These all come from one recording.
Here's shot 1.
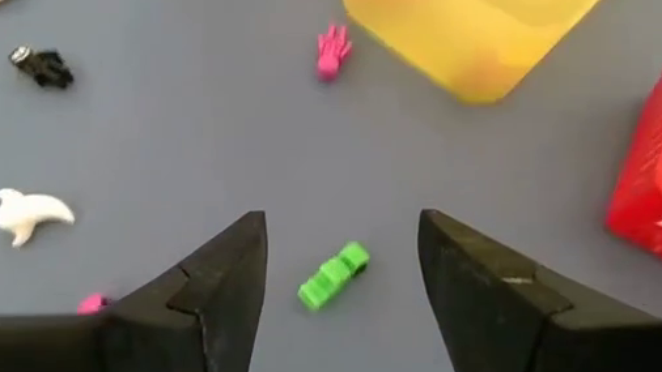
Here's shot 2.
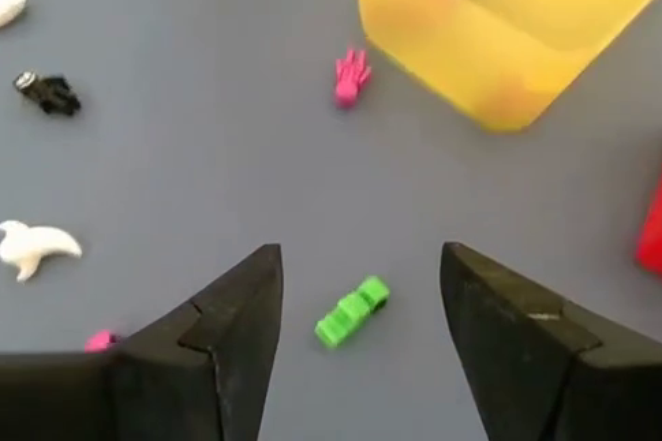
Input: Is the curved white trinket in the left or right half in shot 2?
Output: Left
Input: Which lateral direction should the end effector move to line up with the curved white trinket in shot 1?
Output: Left
